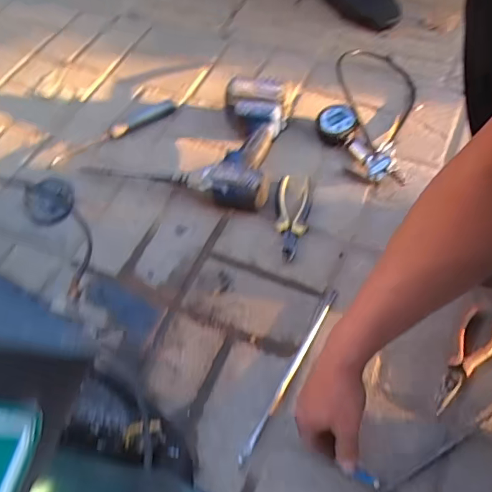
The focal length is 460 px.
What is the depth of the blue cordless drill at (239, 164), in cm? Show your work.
Opposite edges: (276, 80), (213, 201)
Real size parallel to the image plane ~ 22.8 cm
Size in the image = sqrt((276 - 213)**2 + (201 - 80)**2) = 136 px
Distance = focal length * real size / size in the image = 460 * 22.8 / 136 = 77.1 cm
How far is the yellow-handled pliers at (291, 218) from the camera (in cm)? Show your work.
Opposite edges: (289, 175), (289, 262)
Real size parallel to the image plane ~ 13.7 cm
Size in the image = 262 - 175 = 87 px
Distance = focal length * real size / size in the image = 460 * 13.7 / 87 = 72.4 cm
